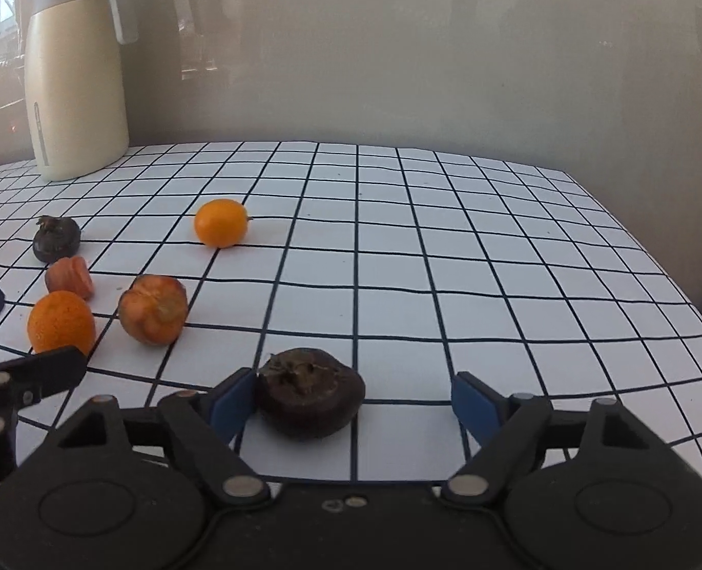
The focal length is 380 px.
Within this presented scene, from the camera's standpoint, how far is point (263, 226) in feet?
0.912

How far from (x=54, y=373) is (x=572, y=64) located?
581mm

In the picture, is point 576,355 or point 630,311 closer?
point 576,355

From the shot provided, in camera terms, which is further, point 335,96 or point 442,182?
point 335,96

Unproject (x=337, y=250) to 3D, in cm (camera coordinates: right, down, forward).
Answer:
(-0.9, -2.3, 25.7)

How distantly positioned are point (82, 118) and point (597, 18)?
0.645m

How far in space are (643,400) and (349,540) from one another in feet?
0.655

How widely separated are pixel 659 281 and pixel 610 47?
1.125 ft

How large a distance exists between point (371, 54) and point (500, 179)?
21.3cm

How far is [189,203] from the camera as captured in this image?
30.3 centimetres

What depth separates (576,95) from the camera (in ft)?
1.318

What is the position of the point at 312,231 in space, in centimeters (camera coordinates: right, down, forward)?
(-2.8, -3.9, 27.5)

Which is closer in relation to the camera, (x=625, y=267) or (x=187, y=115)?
(x=625, y=267)

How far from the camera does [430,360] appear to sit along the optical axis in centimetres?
18.3

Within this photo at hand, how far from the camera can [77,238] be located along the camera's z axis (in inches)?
9.15

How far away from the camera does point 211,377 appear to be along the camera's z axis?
0.546ft

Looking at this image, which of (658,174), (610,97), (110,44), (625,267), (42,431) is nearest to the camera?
(42,431)

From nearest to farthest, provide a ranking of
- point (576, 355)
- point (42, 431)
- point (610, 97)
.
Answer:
point (42, 431) → point (576, 355) → point (610, 97)

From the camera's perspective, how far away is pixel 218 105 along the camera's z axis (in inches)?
17.13

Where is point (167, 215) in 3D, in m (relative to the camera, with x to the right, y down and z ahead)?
(-0.151, -0.057, 0.286)

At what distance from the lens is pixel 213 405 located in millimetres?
100

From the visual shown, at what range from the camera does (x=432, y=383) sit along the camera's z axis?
17.2 cm

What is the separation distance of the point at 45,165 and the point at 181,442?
0.454 m
